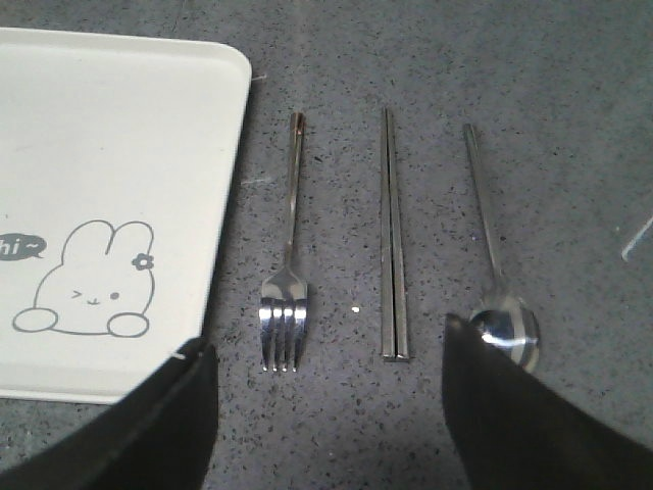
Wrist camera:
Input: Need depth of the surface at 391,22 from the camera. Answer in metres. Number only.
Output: 0.422
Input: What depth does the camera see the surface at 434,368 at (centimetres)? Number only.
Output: 25.1
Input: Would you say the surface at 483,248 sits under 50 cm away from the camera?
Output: Yes
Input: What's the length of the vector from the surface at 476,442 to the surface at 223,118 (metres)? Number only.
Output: 0.290
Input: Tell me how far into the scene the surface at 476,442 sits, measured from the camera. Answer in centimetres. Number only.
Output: 9.7
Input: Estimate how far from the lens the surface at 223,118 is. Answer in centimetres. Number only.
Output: 34.4
